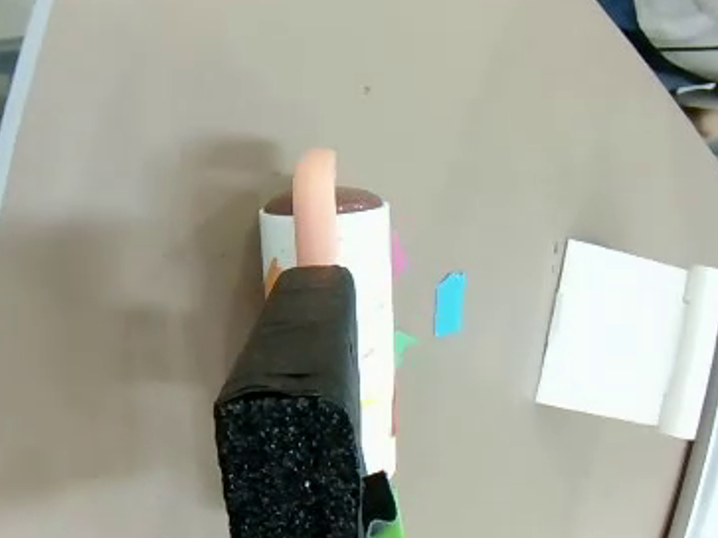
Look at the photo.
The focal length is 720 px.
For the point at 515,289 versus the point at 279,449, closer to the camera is the point at 279,449.
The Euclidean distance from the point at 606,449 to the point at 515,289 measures 9 inches.
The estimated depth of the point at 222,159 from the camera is 9 inches.
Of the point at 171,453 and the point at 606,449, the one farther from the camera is the point at 606,449.
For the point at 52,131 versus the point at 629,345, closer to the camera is the point at 52,131.
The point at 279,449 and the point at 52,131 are 6 inches apart.
